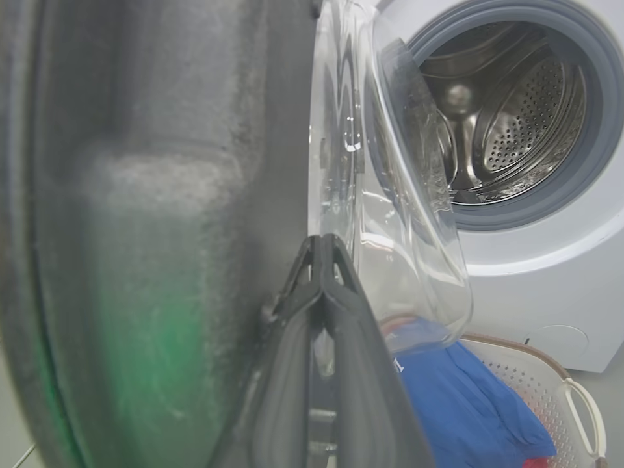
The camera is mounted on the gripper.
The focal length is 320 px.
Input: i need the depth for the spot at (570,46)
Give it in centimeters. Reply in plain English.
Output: The camera is 38.0 centimeters from the spot at (570,46).
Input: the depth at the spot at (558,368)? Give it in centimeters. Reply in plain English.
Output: Depth: 46.9 centimeters.
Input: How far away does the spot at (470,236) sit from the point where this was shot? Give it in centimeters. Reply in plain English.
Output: 53.6 centimeters from the camera.
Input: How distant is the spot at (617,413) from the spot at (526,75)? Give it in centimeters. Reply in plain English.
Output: Straight line: 71.7 centimeters.
